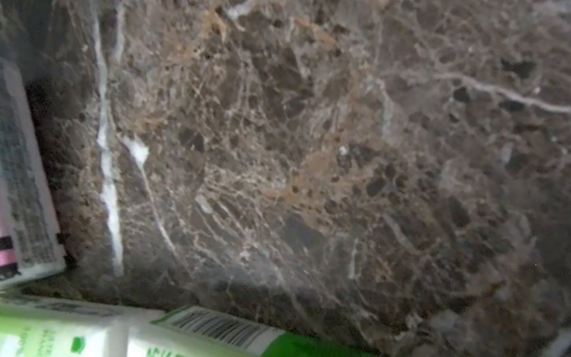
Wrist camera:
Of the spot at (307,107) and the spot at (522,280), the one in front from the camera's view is the spot at (522,280).
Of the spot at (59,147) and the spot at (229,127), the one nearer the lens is the spot at (229,127).
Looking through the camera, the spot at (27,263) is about 12.7 cm away.
